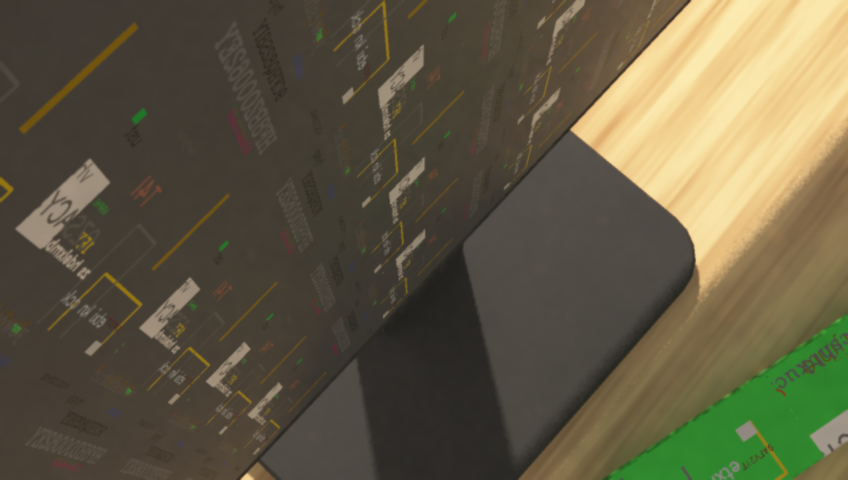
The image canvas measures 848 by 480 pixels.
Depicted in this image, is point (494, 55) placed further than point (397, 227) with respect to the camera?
No

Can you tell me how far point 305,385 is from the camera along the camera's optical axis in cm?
40.7

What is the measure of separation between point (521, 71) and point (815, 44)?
30.2cm

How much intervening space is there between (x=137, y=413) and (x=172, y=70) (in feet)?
0.418

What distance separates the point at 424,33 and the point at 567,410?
12.15 inches

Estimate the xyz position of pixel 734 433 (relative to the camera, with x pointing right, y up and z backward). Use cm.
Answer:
(13.4, -8.4, -48.5)

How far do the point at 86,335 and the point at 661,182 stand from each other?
395mm

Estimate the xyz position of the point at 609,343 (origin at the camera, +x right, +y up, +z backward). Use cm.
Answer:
(8.7, -4.8, -52.4)

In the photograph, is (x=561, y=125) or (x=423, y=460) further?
(x=423, y=460)

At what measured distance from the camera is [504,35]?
0.291m

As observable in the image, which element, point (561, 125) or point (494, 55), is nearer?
point (494, 55)

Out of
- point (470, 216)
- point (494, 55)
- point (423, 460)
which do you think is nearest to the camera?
point (494, 55)

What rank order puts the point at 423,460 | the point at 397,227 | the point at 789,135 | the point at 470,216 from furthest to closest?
the point at 789,135, the point at 423,460, the point at 470,216, the point at 397,227

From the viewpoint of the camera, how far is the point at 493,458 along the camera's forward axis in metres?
0.510

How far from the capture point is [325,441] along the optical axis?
20.16 inches

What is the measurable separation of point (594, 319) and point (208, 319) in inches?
11.72

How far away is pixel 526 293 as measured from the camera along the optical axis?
1.741 feet

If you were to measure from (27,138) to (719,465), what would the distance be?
1.299ft

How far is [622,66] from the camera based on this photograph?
468 mm

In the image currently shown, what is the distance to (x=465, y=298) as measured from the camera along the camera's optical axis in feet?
1.739

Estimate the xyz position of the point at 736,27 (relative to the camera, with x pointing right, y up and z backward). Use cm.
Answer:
(16.2, 11.0, -57.9)

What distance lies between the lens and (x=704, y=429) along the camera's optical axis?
48.5cm

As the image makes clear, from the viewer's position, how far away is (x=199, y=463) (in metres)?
0.358
